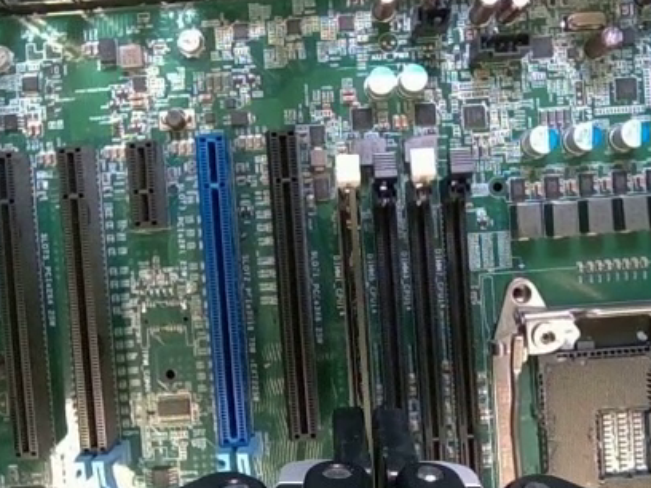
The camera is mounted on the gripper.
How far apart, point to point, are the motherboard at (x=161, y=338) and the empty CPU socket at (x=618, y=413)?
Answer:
14.1 cm
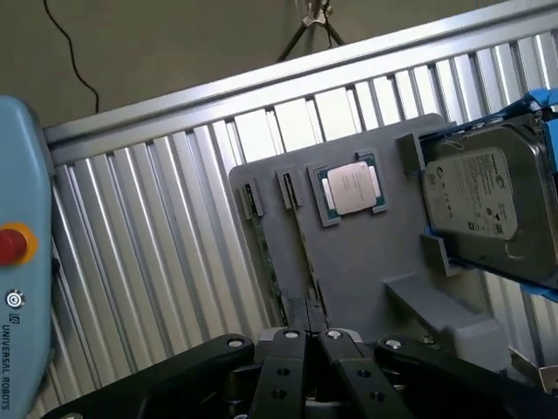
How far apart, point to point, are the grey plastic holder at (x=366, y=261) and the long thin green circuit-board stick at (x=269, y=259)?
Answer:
9.3 cm
